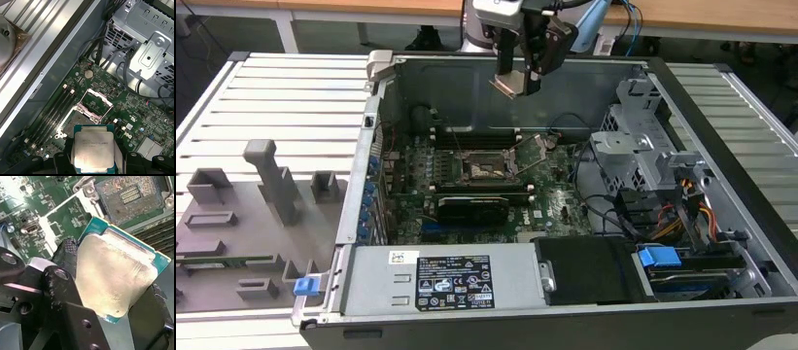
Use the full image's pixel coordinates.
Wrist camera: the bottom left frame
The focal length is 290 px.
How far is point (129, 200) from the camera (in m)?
0.299
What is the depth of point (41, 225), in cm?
32.0
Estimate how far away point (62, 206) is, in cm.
30.7
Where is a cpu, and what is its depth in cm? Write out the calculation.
Location: (117, 278)
Edge pixels: (76, 252), (143, 292)
Apparent size = √((143 − 76)² + (292 − 252)²) = 78 px
True size ≈ 3.9 cm
Depth = focal length × true size ÷ apparent size = 290 × 3.9 ÷ 78 = 14.5 cm
